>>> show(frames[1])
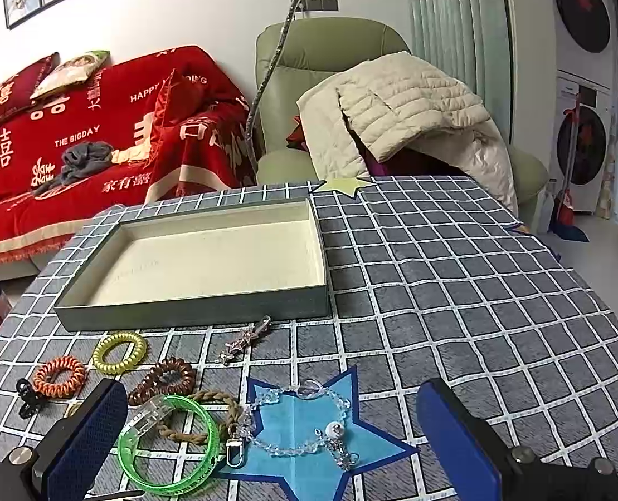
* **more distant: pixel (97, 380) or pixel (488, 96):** Pixel (488, 96)
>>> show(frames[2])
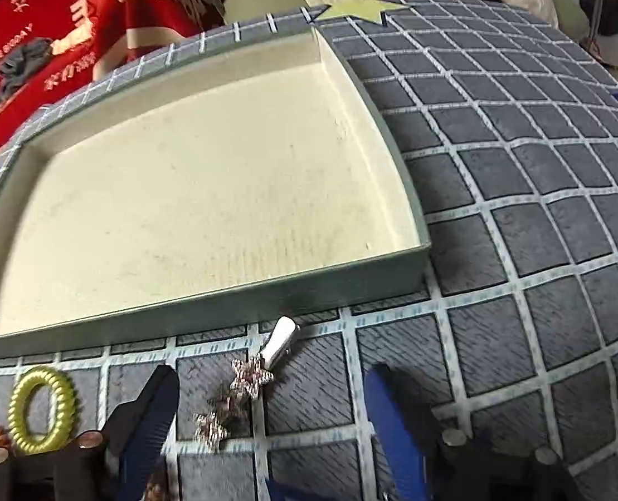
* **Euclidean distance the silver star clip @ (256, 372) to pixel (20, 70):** 58 inches
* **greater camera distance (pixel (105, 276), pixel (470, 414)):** Pixel (105, 276)
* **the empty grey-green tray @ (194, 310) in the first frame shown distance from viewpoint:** 12 inches
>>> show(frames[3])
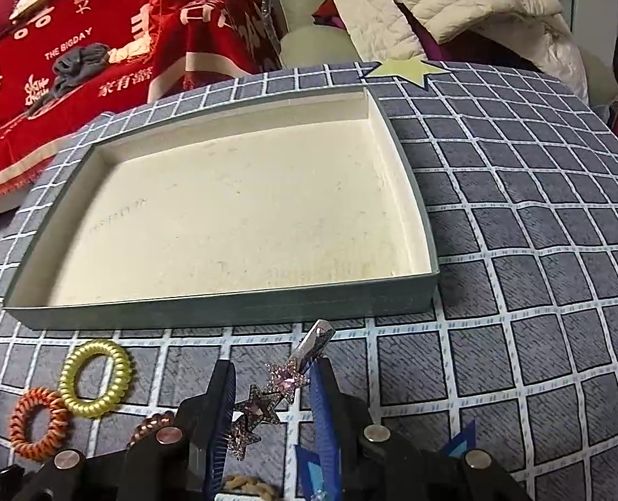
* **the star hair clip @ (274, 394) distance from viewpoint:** 5 inches
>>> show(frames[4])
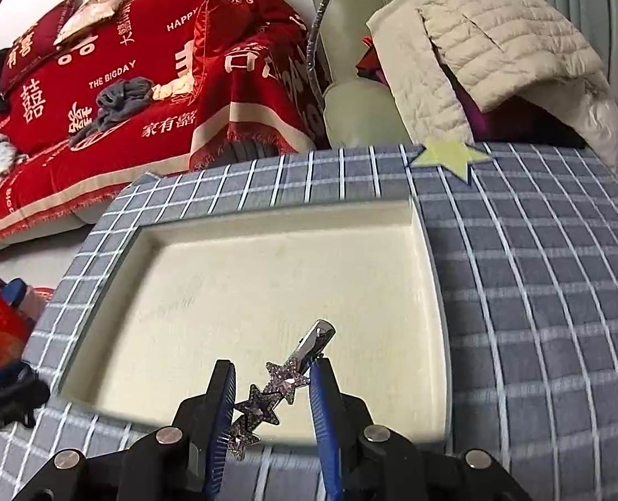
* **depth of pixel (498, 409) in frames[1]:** 8 inches
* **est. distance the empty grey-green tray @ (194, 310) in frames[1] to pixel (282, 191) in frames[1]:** 13 inches
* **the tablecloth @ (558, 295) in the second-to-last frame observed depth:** 7 inches
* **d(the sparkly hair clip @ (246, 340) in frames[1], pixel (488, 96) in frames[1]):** 55 inches
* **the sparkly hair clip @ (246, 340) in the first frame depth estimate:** 11 inches
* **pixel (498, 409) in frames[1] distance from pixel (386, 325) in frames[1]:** 5 inches
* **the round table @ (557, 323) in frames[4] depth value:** 9 inches
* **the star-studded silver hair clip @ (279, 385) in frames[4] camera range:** 5 inches
